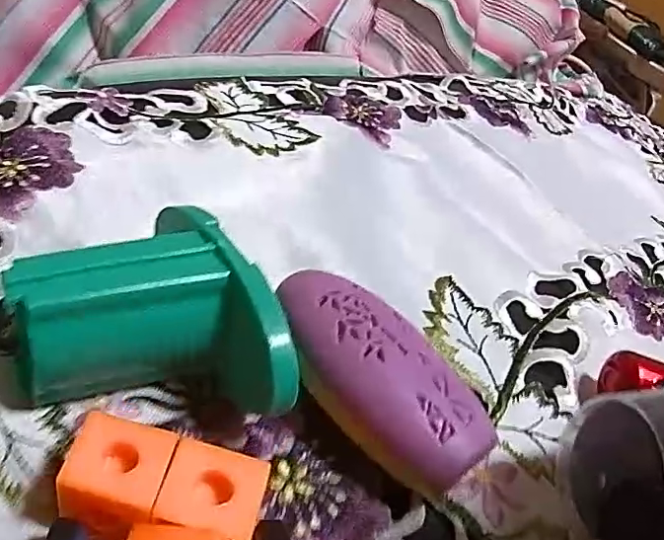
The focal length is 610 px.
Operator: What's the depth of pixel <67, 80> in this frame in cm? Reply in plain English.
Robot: 39 cm or so.
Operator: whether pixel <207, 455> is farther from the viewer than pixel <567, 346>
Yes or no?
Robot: No.
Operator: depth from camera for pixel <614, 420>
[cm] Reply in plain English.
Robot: The camera is 14 cm from pixel <614, 420>.
